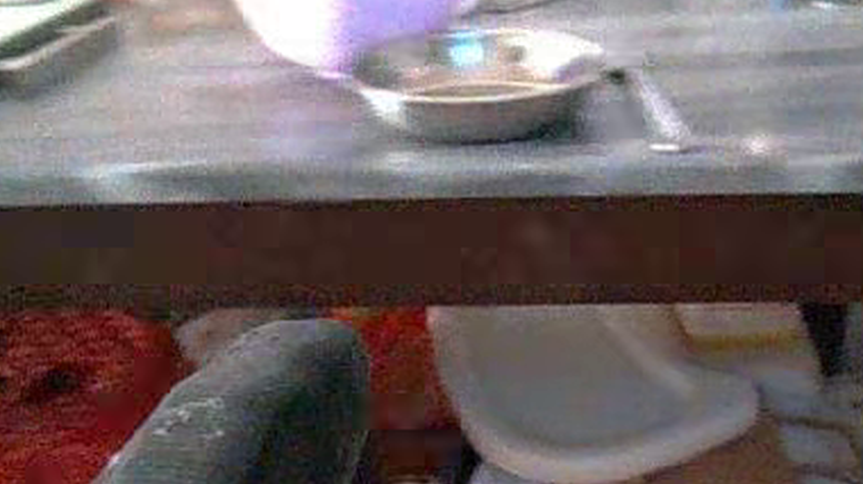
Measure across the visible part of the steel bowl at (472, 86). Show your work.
Physical size ≈ 12.4 cm
Endpoints: (357, 86), (593, 86)
Apparent size = 593 − 357 = 236 px
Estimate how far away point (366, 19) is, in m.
0.500
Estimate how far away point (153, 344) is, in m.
0.753
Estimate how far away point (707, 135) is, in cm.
45.6
